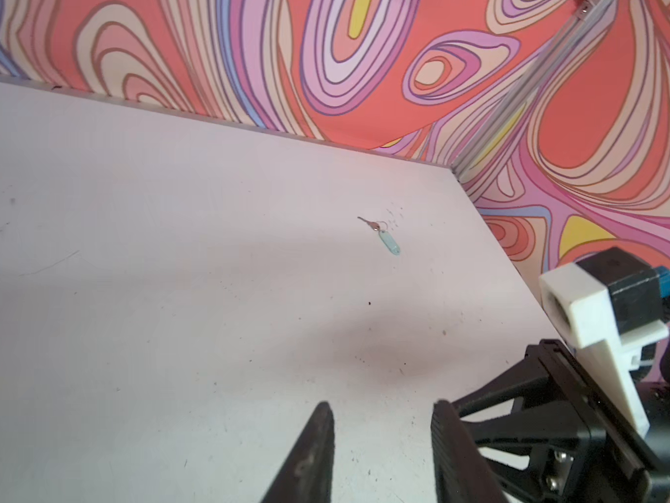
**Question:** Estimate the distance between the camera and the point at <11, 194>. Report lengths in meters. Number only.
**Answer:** 0.355

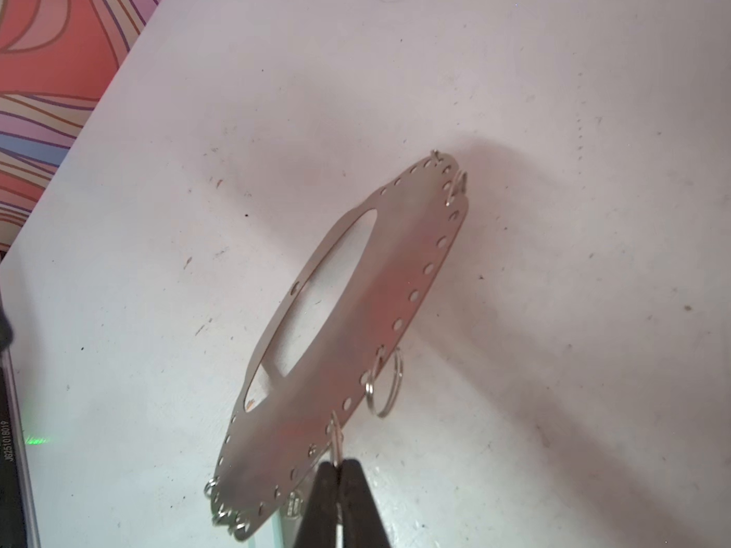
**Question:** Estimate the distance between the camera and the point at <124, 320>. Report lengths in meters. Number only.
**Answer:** 0.277

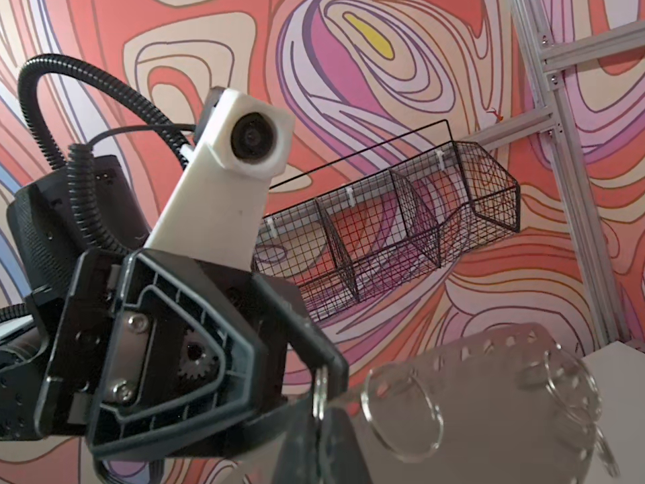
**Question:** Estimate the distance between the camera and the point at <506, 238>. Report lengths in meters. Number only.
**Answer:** 0.784

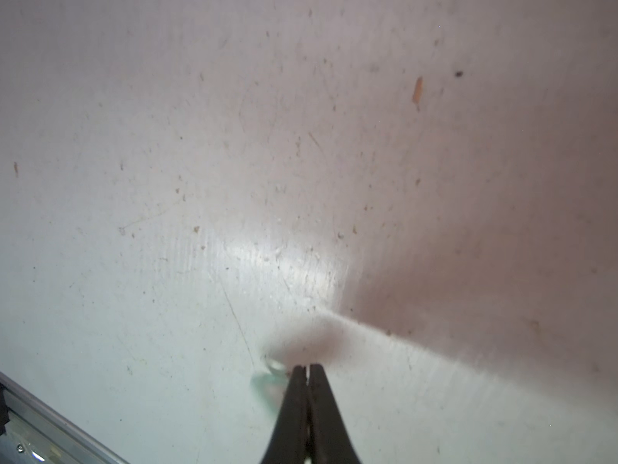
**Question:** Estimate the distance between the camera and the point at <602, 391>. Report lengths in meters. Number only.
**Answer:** 0.093

